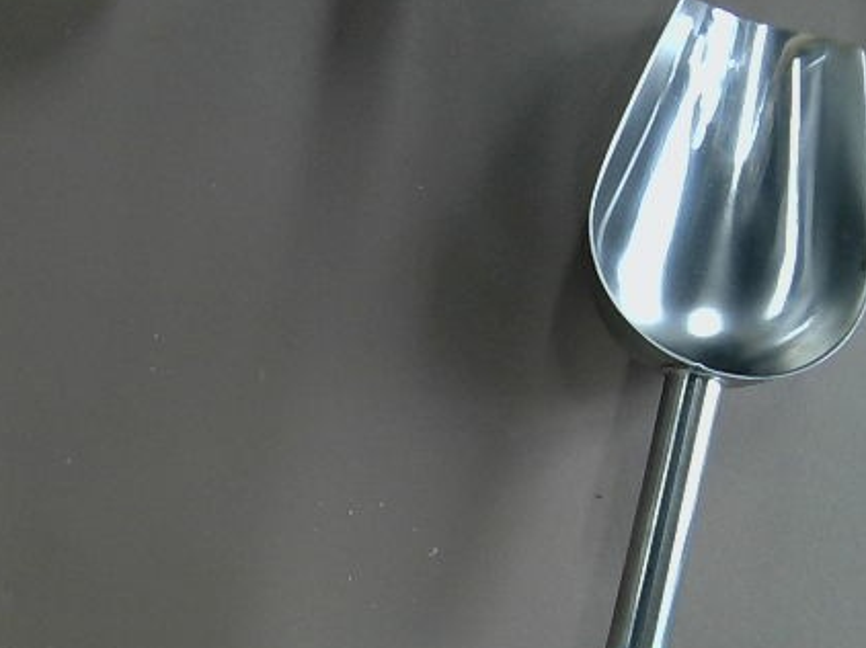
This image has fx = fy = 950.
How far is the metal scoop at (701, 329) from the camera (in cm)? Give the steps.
True span ~ 7.8 cm
Edge pixels: (619, 332), (855, 326)
Apparent span = sqrt((855 - 619)**2 + (332 - 326)**2) = 236 px
Depth = focal length * true span / apparent span = 950 * 7.8 / 236 = 31.4 cm
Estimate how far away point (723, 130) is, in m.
0.336
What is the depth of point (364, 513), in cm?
34.3
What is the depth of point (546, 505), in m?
0.346
